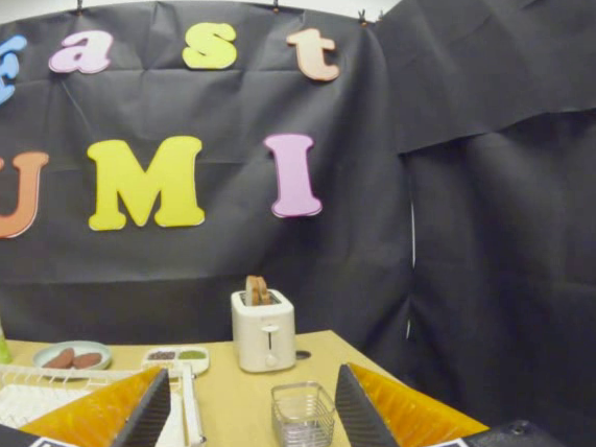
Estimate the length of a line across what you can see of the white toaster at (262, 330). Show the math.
True size ~ 13.1 cm
Edge pixels: (233, 332), (295, 329)
Size in the image = sqrt((295 - 233)**2 + (332 - 329)**2) = 62 px
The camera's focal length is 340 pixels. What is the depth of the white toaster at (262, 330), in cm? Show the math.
Depth = focal length * true size / size in the image = 340 * 13.1 / 62 = 71.8 cm
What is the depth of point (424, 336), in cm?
100.8
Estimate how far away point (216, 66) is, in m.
1.01
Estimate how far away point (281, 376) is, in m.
0.66
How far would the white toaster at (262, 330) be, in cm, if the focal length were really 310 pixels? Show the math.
Depth = focal length * true size / size in the image = 310 * 13.1 / 62 = 65.5 cm
